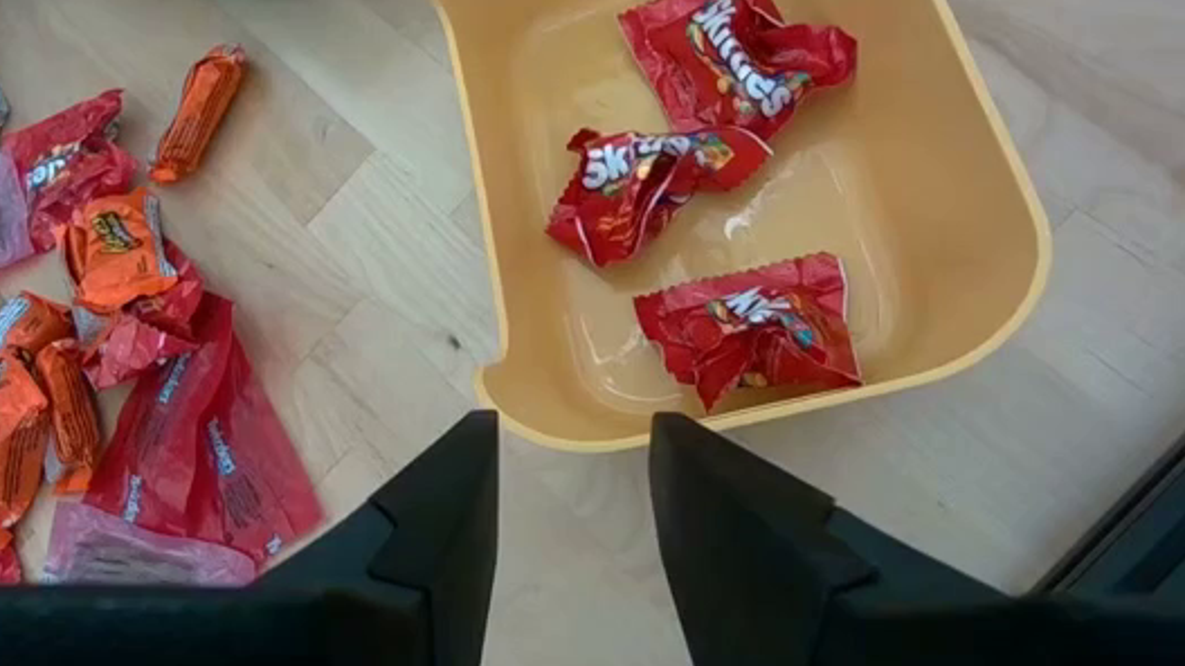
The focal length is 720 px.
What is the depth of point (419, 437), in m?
0.283
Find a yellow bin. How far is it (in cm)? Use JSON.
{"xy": [893, 183], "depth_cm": 23.5}
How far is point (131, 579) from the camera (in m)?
0.302
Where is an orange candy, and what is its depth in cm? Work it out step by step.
Pixel: (214, 79)
Edges: (162, 184), (231, 45)
Span in the image = √((231 − 162)² + (184 − 45)²) = 155 px
Actual span ≈ 7.4 cm
Distance from the camera = focal length × actual span ÷ span in the image = 720 × 7.4 ÷ 155 = 34.4 cm
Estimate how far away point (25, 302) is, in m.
0.329
